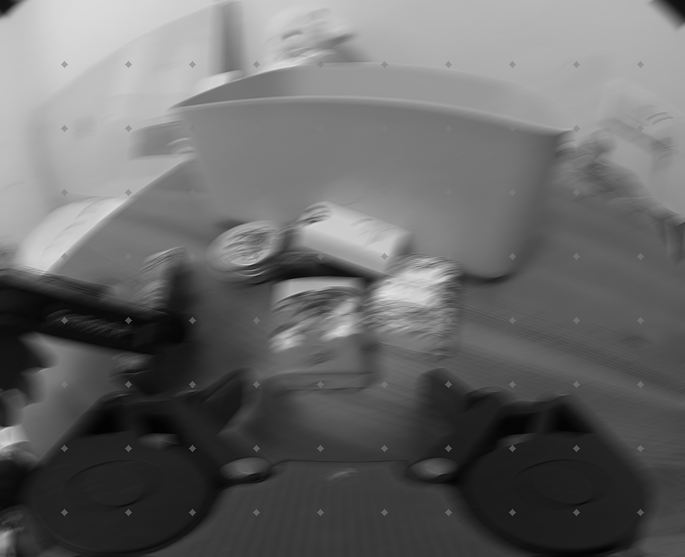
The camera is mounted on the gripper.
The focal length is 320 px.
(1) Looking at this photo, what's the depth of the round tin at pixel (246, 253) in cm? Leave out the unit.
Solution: 21.7
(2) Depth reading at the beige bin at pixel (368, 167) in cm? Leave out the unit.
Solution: 16.8
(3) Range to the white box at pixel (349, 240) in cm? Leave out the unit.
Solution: 18.3
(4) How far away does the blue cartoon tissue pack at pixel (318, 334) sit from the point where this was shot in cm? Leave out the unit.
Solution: 16.5
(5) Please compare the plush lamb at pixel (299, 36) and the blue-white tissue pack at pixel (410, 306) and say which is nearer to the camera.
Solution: blue-white tissue pack
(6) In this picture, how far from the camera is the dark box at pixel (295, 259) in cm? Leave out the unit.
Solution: 19.1
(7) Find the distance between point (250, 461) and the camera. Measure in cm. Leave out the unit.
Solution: 6.0
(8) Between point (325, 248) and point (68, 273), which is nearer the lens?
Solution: point (325, 248)
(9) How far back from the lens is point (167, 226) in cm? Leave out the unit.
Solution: 29.2
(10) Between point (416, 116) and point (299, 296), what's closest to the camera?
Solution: point (416, 116)
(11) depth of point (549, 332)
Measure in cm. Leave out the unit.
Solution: 18.2
